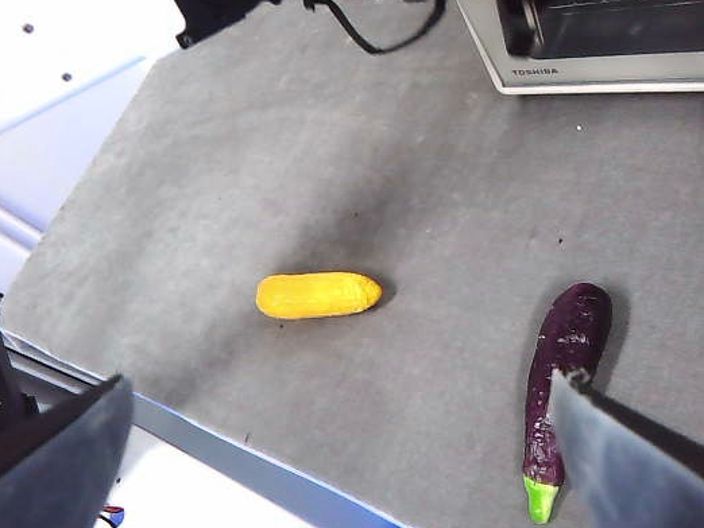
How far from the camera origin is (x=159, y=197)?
823mm

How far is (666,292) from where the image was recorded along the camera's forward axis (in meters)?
0.44

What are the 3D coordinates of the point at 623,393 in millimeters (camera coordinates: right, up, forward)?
(189, -91, 425)

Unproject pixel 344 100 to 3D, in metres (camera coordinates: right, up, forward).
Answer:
(-0.009, 0.196, 0.728)

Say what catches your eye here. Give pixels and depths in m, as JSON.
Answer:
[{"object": "eggplant", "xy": [568, 336], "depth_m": 0.430}]

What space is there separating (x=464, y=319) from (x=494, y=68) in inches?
9.08

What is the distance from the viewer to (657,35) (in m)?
0.46

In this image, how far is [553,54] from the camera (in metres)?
0.51

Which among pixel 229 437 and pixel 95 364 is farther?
pixel 95 364

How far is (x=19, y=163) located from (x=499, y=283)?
1.33 metres

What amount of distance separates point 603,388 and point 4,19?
0.42 m

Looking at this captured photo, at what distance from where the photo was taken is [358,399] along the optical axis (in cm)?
52.6

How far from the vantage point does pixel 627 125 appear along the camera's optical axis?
0.52m

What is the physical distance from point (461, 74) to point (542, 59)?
0.14 m

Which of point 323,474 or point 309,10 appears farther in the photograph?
point 309,10

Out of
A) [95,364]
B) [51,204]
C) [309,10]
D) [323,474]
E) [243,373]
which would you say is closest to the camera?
[323,474]

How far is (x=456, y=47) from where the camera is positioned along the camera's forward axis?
0.68 metres

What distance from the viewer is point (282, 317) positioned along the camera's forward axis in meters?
0.59
